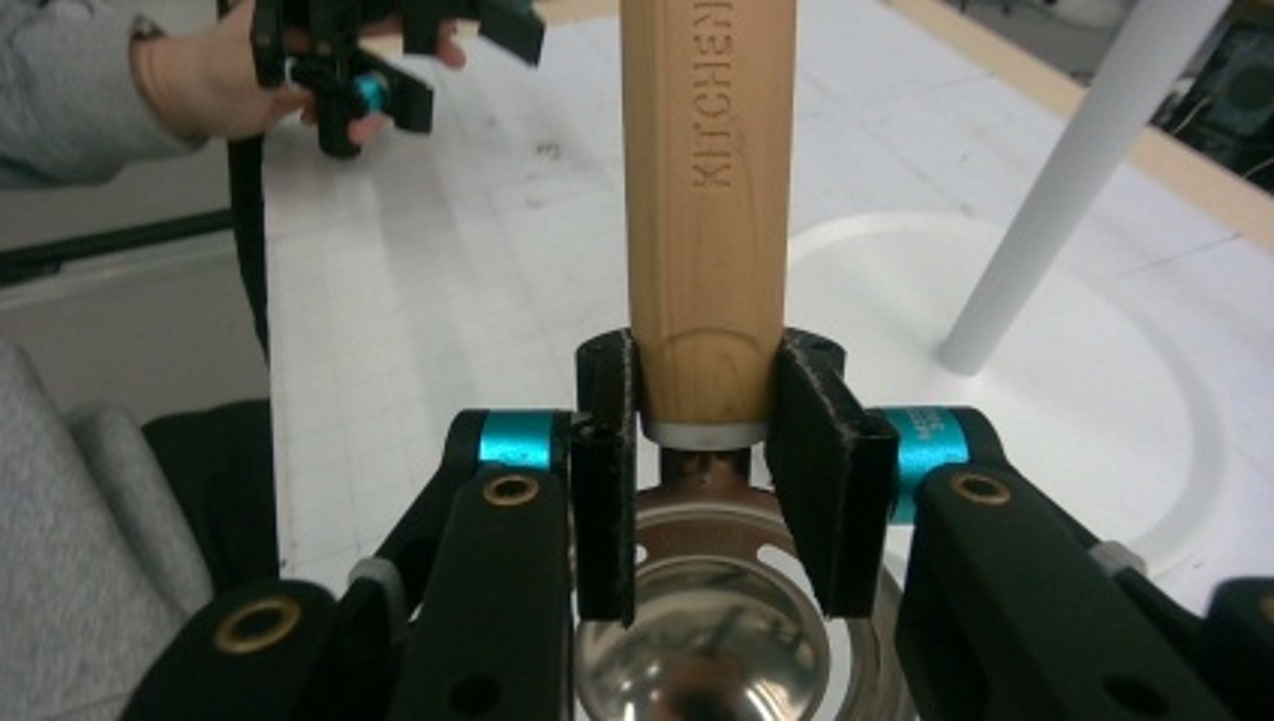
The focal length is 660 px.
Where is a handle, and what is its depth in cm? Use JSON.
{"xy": [707, 181], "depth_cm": 9.0}
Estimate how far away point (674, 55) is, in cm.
8.6
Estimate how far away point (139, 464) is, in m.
0.316
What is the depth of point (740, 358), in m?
0.098
